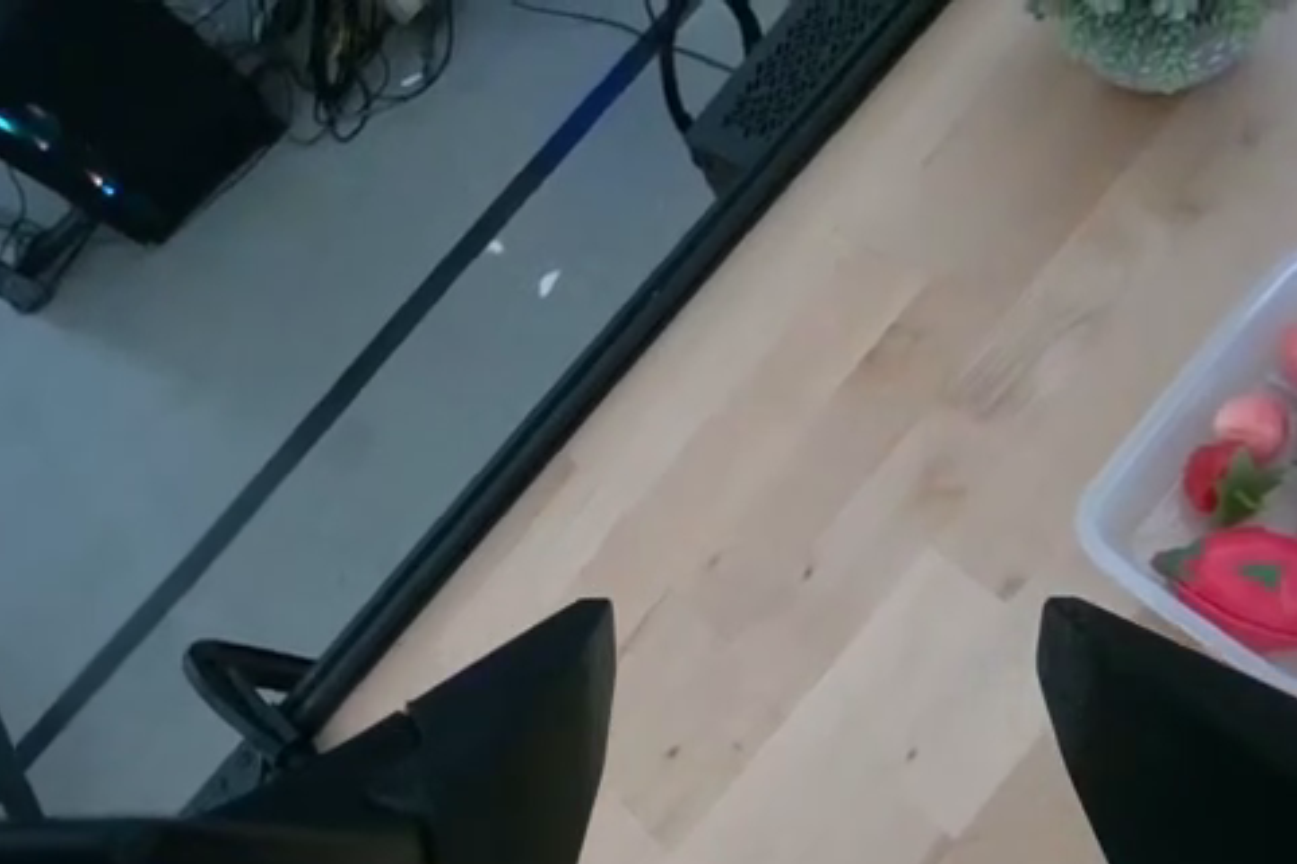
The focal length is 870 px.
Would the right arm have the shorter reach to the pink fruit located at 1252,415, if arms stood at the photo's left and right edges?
yes
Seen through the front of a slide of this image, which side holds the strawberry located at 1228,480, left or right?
right
